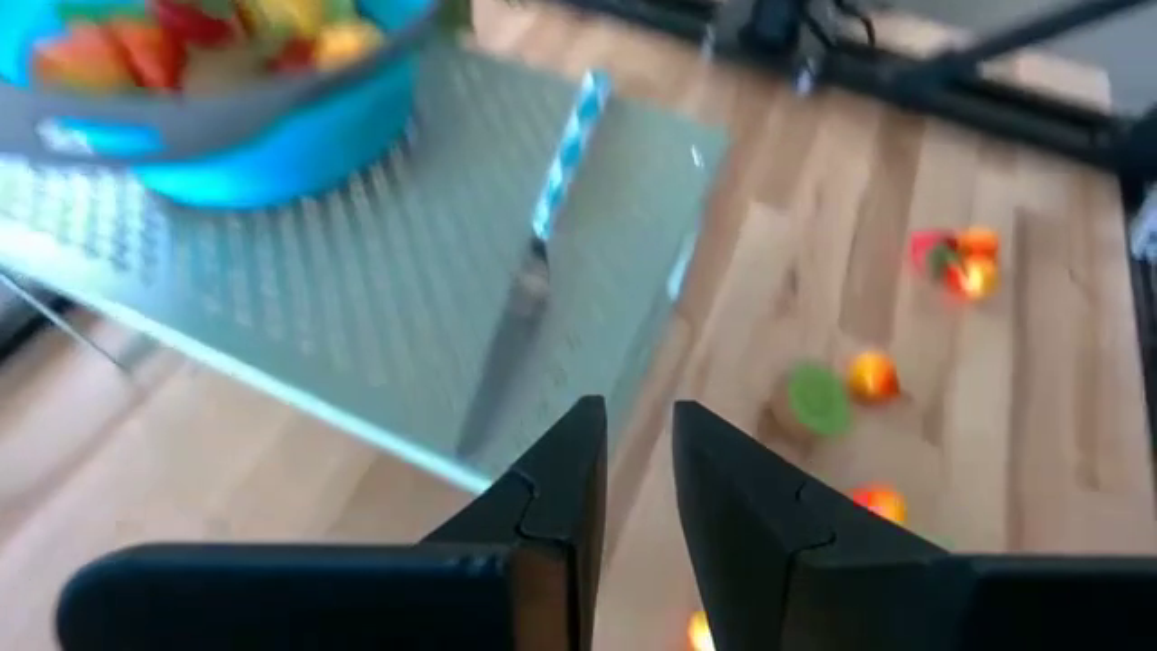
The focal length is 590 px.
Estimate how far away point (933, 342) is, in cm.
43.9
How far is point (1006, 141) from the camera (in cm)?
57.3
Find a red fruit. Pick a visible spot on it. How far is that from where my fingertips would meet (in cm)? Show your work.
Where the fingertips would meet: at (636, 433), depth ≈ 11.0 cm
Red fruit: at (150, 46), depth ≈ 23.7 cm
Ahead = object depth - fingertip depth = 23.7 - 11.0 = 12.7 cm
Right of the fingertips ≈ -18.6 cm
Down from the fingertips ≈ -13.5 cm
Total distance = sqrt(ahead^2 + right^2 + down^2) = sqrt(12.7^2 + (-18.6)^2 + (-13.5)^2) = 26.3 cm
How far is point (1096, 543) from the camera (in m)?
0.36
